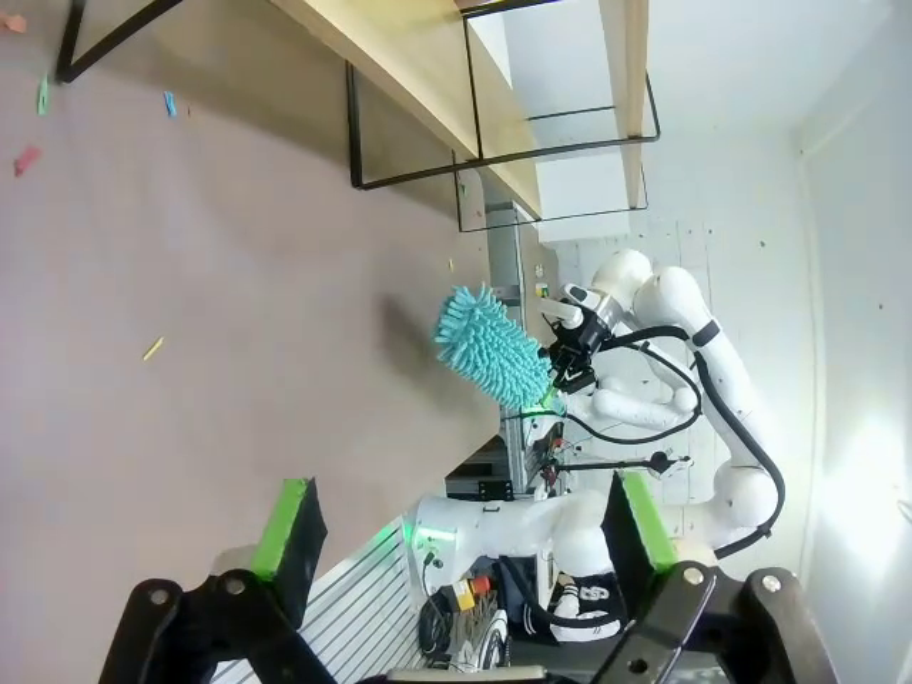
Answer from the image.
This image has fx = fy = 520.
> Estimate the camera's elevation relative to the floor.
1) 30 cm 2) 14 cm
1
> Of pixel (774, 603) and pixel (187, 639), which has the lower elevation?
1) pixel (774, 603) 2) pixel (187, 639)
2
